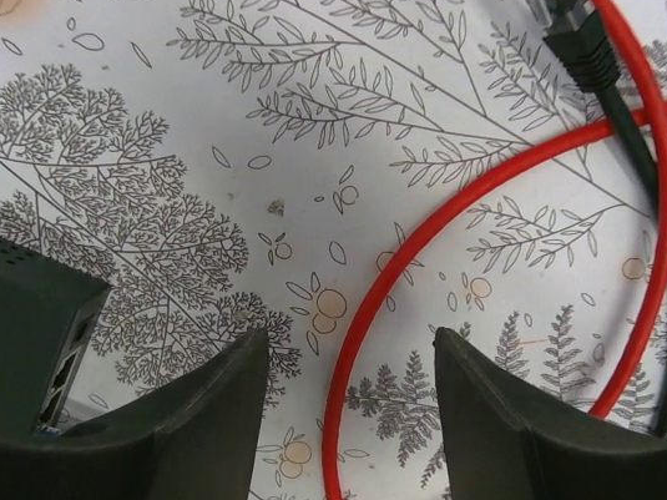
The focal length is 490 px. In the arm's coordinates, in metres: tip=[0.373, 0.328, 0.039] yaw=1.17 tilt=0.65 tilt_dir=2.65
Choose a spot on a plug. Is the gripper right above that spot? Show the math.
Plug: at (576, 35)
Going straight down, the gripper lands at: (348, 319)
Gap right in the image ≈ 0.060 m
Gap up in the image ≈ 0.086 m
Image right, in the arm's axes = (cos(yaw), sin(yaw)) = (cos(1.17), sin(1.17)) = (0.390, 0.921)
Image up, in the arm's axes = (-sin(yaw), cos(yaw)) = (-0.921, 0.390)
Move = gap right × image right + gap up × image up = 0.060 × (0.390, 0.921) + 0.086 × (-0.921, 0.390) = (-0.056, 0.089) m
Goal = tip + move = (0.373, 0.328) + (-0.056, 0.089) = (0.317, 0.417) m
Length of the move = √((-0.056)² + 0.089²) = 0.105 m
Lined up (within 0.02 m)? 0.105 ≥ 0.02, so no
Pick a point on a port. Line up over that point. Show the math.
Port: at (66, 353)
Going straight down, the gripper lands at: (348, 319)
Gap right in the image ≈ -0.086 m
Gap up in the image ≈ -0.004 m
Image right, in the arm's axes = (cos(yaw), sin(yaw)) = (cos(1.17), sin(1.17)) = (0.390, 0.921)
Image up, in the arm's axes = (-sin(yaw), cos(yaw)) = (-0.921, 0.390)
Move = gap right × image right + gap up × image up = -0.086 × (0.390, 0.921) + (-0.004) × (-0.921, 0.390) = (-0.030, -0.081) m
Goal = tip + move = (0.373, 0.328) + (-0.030, -0.081) = (0.343, 0.247) m
Length of the move = √((-0.030)² + (-0.081)²) = 0.086 m
Already lined up (within 0.02 m)? 0.086 ≥ 0.02, so no
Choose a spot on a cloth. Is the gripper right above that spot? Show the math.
Cloth: at (206, 85)
Going straight down, the gripper lands at: (348, 319)
Gap right in the image ≈ -0.043 m
Gap up in the image ≈ 0.076 m
Image right, in the arm's axes = (cos(yaw), sin(yaw)) = (cos(1.17), sin(1.17)) = (0.390, 0.921)
Image up, in the arm's axes = (-sin(yaw), cos(yaw)) = (-0.921, 0.390)
Move = gap right × image right + gap up × image up = -0.043 × (0.390, 0.921) + 0.076 × (-0.921, 0.390) = (-0.087, -0.010) m
Goal = tip + move = (0.373, 0.328) + (-0.087, -0.010) = (0.286, 0.318) m
Length of the move = √((-0.087)² + (-0.010)²) = 0.088 m
Lined up (within 0.02 m)? 0.088 ≥ 0.02, so no
